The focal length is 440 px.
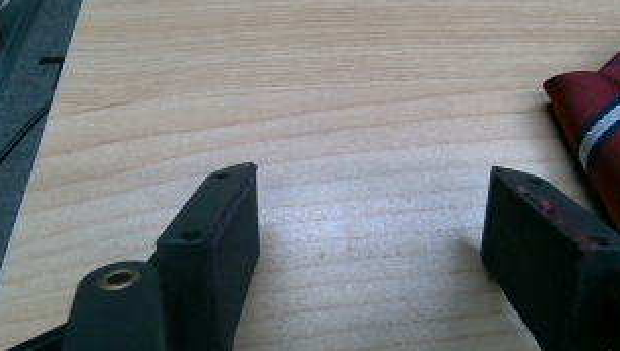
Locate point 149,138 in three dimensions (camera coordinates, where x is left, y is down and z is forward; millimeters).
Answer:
(45, -10, 127)

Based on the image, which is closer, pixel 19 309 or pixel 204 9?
pixel 19 309

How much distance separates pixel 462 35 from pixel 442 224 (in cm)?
7.0

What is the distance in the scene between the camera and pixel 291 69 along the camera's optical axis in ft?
0.452

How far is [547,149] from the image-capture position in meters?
0.121

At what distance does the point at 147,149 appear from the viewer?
12.5 centimetres

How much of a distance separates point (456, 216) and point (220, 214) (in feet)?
0.213

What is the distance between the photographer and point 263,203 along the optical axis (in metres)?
0.116

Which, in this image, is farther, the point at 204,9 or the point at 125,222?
the point at 204,9

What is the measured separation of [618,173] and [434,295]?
5.4cm

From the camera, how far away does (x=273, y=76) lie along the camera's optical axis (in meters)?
0.137

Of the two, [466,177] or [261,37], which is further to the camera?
[261,37]

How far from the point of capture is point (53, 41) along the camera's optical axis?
3.956ft

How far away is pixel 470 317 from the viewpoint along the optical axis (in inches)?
3.95

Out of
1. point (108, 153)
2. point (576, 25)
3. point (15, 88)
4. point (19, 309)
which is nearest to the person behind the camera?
point (19, 309)

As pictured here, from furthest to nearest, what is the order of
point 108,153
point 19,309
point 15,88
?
point 15,88
point 108,153
point 19,309

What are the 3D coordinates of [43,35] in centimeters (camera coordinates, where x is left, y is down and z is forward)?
(71.7, -37.9, 121.6)

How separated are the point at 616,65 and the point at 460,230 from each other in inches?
2.65

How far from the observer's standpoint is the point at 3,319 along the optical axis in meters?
0.103

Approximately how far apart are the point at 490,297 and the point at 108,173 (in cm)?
10.3

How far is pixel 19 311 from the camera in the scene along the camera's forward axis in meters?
0.104

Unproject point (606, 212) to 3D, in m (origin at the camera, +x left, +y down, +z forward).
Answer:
(-0.077, 0.010, 0.111)
